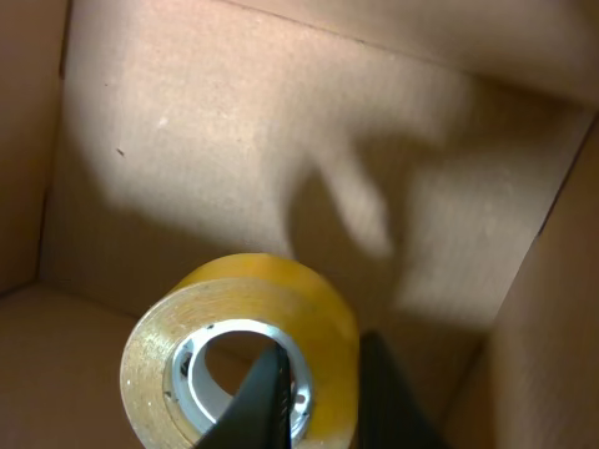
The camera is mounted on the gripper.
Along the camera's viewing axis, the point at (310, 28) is 13.6 cm out.
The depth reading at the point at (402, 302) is 15.1 cm.
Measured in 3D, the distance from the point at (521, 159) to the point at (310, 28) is 8.3 cm.
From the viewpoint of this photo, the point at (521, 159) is 13.0 cm away.
